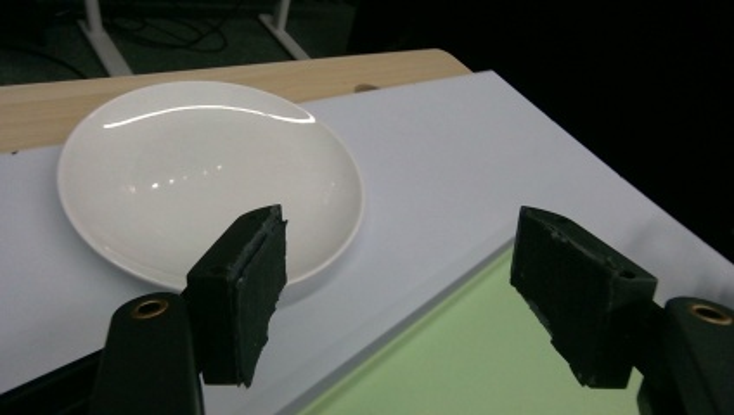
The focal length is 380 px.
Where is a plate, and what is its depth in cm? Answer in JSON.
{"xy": [208, 173], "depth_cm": 28.3}
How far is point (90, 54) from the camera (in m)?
1.40
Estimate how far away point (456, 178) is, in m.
0.39
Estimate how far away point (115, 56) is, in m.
1.38
